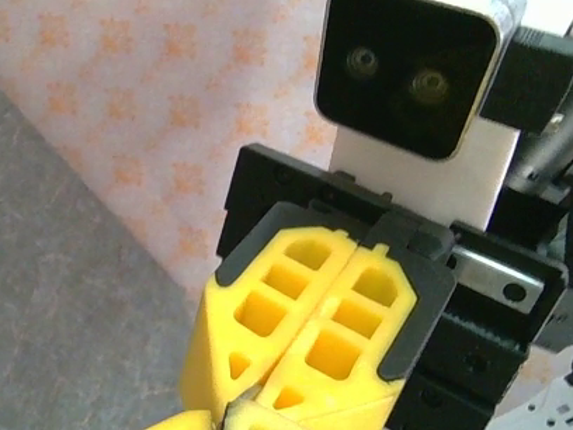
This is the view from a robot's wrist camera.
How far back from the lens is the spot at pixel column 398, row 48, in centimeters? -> Approximately 13.9 cm.
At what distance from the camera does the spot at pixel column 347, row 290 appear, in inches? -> Depth: 5.3 in.
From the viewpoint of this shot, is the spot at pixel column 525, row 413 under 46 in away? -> Yes
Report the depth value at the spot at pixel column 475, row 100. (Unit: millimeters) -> Roughly 138 mm from the viewpoint.
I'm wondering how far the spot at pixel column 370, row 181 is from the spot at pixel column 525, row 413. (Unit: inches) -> About 14.8 in, straight-line.
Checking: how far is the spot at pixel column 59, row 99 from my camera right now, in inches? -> 30.6 in from the camera.
